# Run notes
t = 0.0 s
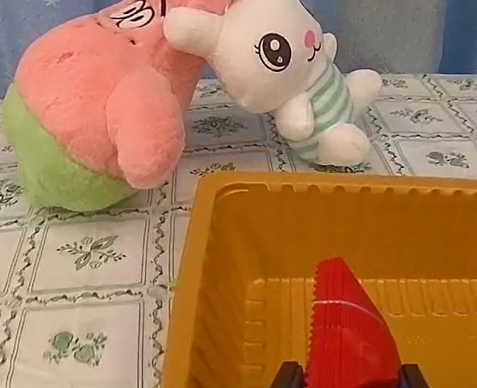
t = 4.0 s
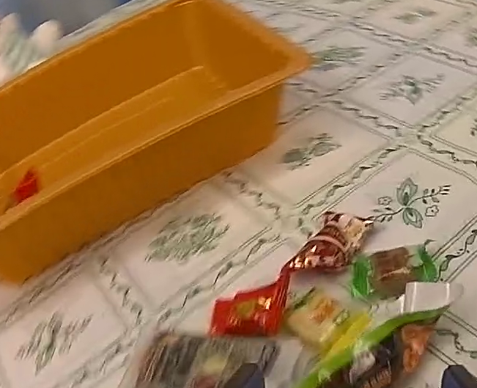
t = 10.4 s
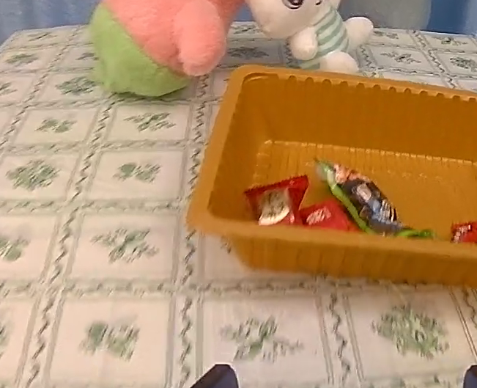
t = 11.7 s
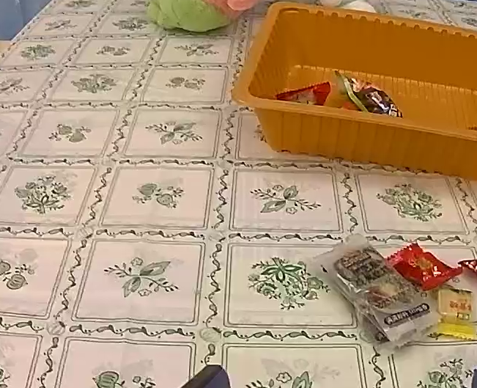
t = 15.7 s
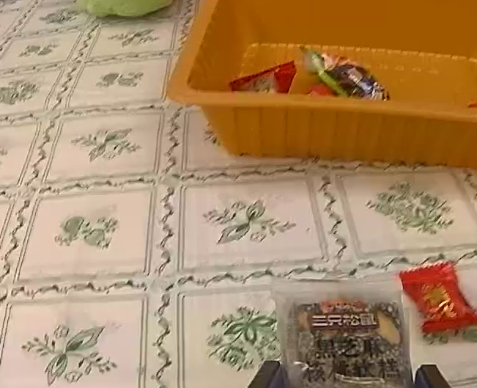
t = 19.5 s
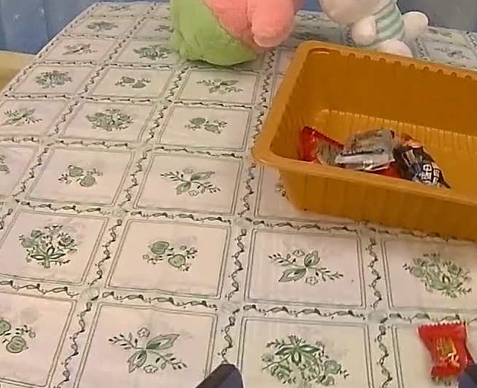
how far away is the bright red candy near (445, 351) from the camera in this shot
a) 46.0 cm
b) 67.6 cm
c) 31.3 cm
c
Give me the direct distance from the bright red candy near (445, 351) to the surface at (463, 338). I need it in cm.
2.3 cm
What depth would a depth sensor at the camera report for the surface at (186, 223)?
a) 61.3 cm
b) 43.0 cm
b
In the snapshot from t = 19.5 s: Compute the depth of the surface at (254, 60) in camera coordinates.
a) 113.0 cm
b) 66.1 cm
b
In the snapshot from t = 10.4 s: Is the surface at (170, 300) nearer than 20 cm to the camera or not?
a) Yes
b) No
b
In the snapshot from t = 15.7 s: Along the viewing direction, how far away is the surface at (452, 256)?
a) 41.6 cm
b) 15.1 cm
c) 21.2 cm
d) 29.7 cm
d
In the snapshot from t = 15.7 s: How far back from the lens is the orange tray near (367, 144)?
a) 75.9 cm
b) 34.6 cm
b
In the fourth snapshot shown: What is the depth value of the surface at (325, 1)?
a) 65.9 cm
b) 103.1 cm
a
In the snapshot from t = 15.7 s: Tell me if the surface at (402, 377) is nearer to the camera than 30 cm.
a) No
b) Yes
b
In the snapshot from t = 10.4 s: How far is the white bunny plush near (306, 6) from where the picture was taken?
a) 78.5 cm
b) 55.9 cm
b
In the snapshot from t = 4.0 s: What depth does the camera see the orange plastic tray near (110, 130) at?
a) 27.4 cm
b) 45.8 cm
b
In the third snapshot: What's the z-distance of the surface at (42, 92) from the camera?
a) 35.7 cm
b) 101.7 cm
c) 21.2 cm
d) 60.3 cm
d
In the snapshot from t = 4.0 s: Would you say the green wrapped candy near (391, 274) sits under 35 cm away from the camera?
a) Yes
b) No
a
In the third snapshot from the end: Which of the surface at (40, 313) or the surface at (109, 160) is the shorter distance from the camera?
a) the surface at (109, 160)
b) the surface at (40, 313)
b
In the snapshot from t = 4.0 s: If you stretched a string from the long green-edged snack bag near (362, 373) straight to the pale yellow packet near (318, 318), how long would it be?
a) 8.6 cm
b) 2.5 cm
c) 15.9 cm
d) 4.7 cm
d
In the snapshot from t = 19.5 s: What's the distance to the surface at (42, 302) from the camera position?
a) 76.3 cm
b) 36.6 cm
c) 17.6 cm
b
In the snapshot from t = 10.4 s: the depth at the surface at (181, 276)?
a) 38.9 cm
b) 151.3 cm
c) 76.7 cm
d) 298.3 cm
a
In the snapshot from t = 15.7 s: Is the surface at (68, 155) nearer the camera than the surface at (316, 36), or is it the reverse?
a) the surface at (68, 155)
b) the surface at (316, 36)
a
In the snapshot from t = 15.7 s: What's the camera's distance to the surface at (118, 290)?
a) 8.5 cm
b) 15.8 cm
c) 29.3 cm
c
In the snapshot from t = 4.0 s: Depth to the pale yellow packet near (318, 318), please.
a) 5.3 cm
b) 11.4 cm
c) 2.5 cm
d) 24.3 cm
d
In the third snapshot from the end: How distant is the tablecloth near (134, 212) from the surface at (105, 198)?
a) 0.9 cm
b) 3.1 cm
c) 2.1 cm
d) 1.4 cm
b
